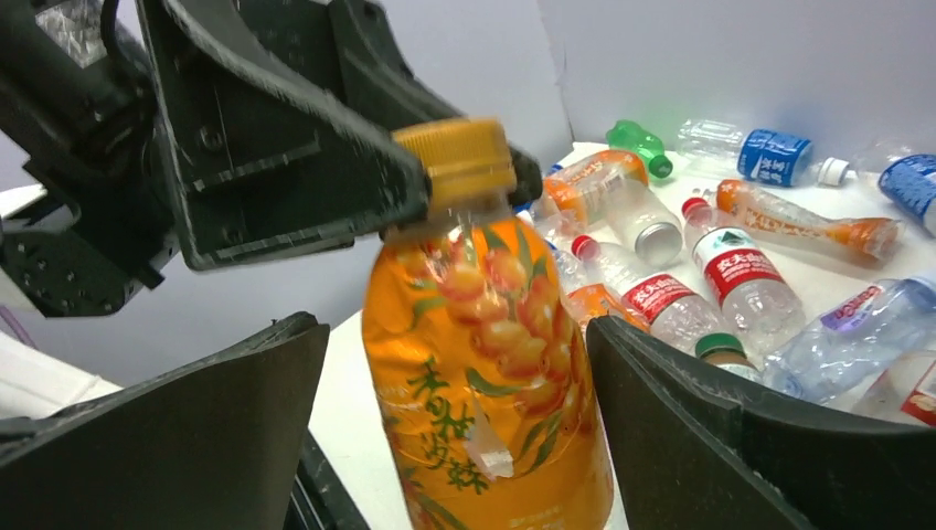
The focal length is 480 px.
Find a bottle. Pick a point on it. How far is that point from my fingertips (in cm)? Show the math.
Where the fingertips would meet: at (454, 323), depth: about 14.9 cm
Bottle: at (469, 330), depth: about 10.9 cm
Ahead = object depth - fingertip depth = 10.9 - 14.9 = -4.0 cm
Right of the fingertips: about 0.4 cm
Down from the fingertips: about -0.3 cm
Straight-line distance = sqrt(ahead^2 + right^2 + down^2) = sqrt((-4.0)^2 + 0.4^2 + (-0.3)^2) = 4.0 cm
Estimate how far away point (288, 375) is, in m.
0.119
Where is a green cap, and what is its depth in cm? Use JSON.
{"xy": [720, 341], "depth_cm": 42.0}
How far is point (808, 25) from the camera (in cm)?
55.1
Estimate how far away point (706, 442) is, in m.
0.078
